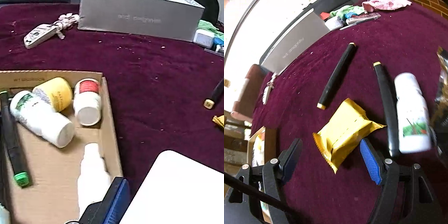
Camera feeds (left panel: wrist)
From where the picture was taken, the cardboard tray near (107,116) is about 24.6 cm away.
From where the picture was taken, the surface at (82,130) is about 26.6 cm away.
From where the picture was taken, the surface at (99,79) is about 29.7 cm away.
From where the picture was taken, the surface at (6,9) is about 59.4 cm away.
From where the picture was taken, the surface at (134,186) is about 21.6 cm away.
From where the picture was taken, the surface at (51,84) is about 26.5 cm away.
